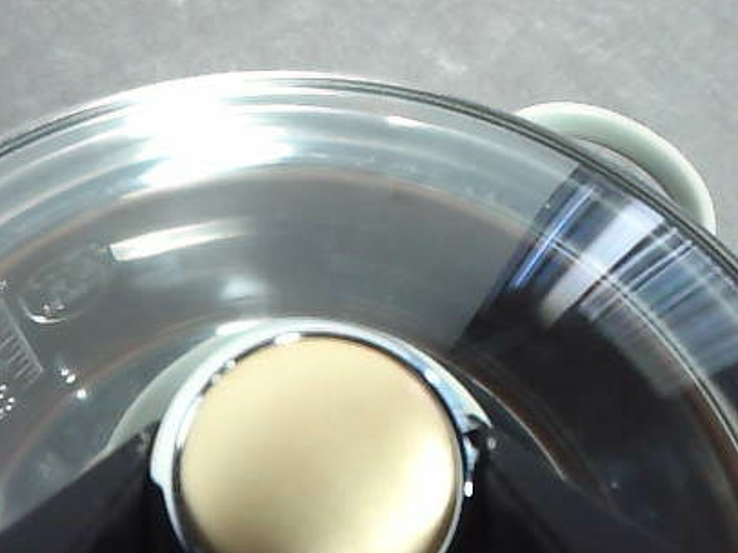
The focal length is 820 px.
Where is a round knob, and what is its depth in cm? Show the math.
Position in the image: (320, 477)
Edge pixels: (186, 439), (454, 515)
Apparent span = √((454 − 186)² + (515 − 439)²) = 279 px
Physical span ≈ 3.6 cm
Depth = focal length × physical span / apparent span = 820 × 3.6 / 279 = 10.6 cm
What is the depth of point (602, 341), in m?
0.176
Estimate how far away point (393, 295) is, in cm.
18.8
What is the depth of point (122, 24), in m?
0.412
